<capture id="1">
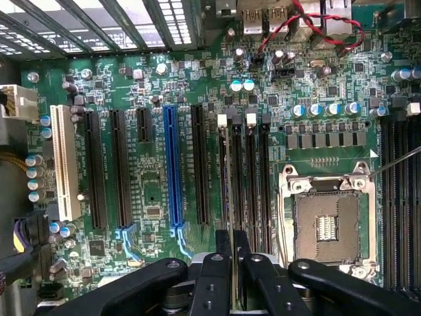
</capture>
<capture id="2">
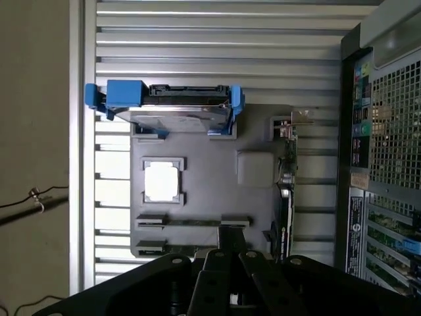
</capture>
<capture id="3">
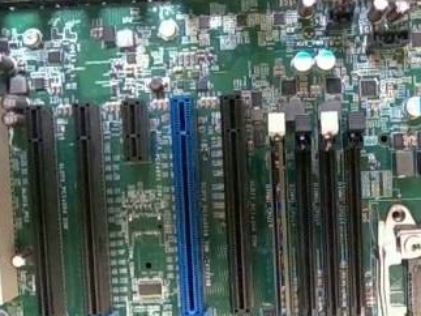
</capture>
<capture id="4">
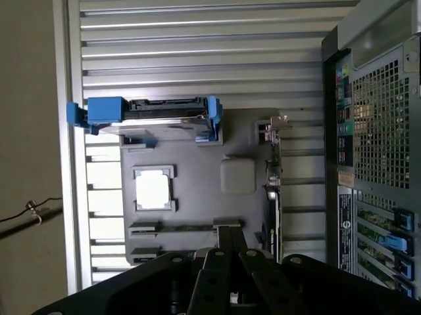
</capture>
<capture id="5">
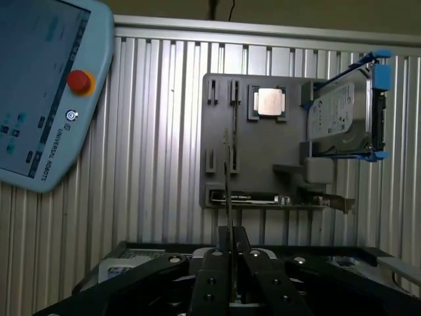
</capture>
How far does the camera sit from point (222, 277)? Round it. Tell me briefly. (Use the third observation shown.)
The depth is 22 cm.
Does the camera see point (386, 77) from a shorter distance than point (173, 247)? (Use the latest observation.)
yes
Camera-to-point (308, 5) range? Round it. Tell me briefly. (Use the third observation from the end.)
The depth is 20 cm.
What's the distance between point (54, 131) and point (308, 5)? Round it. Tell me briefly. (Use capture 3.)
That's roughly 12 cm.
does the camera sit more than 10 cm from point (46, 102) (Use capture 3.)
yes
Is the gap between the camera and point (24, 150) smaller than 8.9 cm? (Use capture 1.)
no
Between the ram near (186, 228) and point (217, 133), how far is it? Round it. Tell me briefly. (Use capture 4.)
About 14 cm, straight-line.
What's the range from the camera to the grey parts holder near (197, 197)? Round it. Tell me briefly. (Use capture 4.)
The depth is 35 cm.
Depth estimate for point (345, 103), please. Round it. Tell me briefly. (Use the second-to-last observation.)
Point (345, 103) sits about 31 cm away.
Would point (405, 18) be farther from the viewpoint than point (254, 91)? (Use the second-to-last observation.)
no
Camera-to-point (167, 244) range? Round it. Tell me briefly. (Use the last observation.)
41 cm from the camera.
